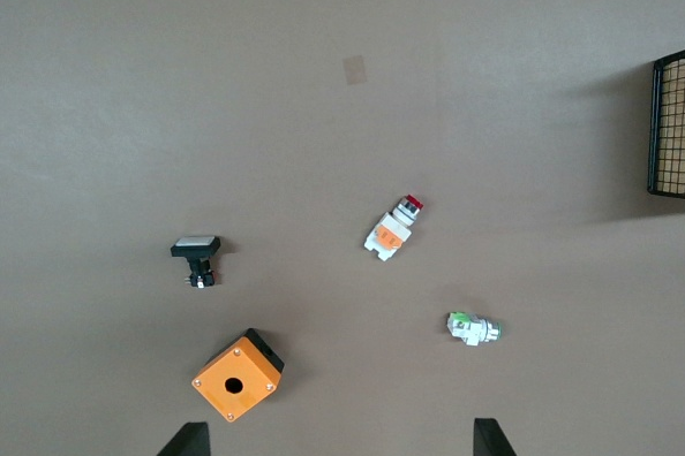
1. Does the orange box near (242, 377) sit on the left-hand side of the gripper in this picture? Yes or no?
Yes.
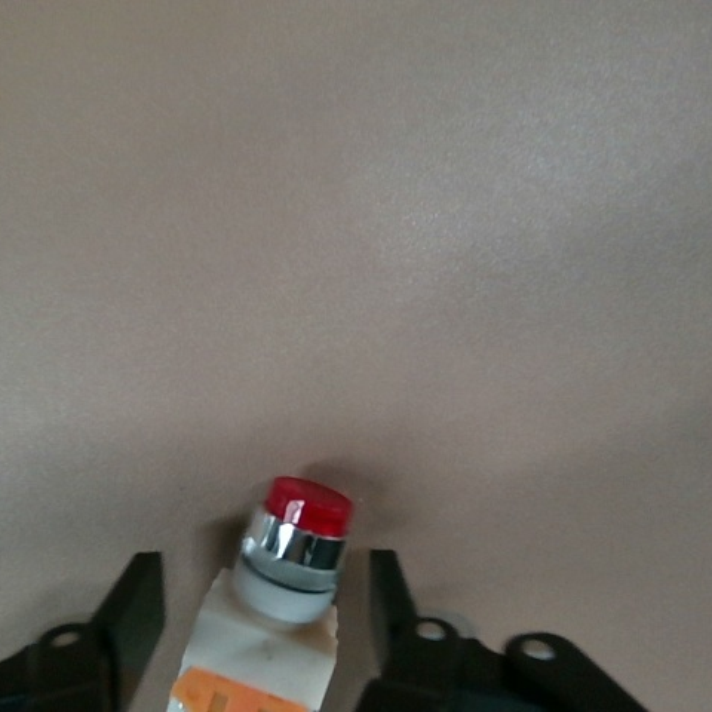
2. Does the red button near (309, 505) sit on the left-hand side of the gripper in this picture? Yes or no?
No.
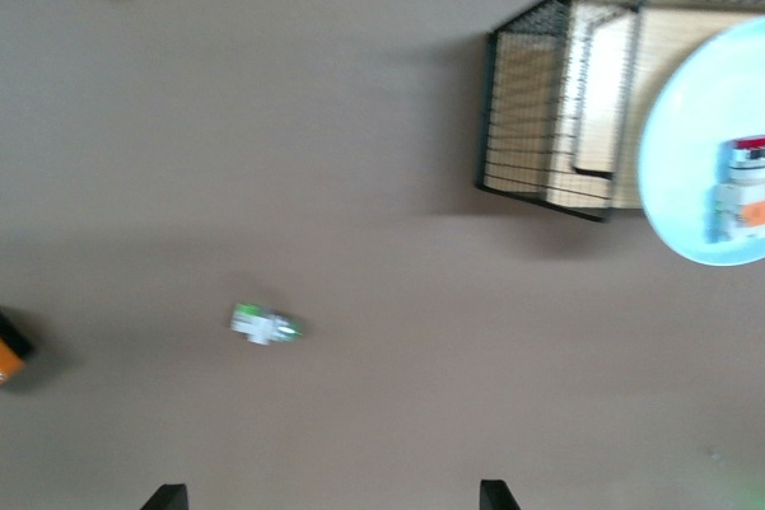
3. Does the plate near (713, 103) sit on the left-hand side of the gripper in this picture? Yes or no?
No.
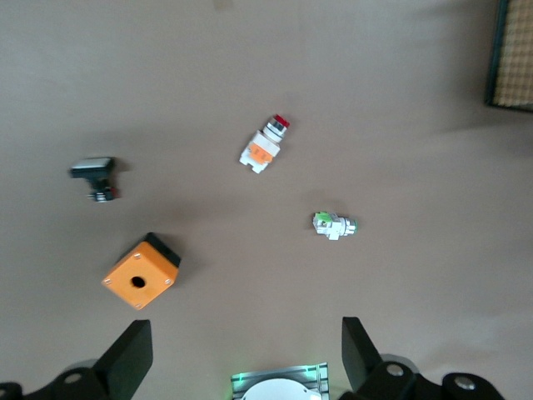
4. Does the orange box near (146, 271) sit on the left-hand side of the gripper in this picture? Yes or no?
Yes.
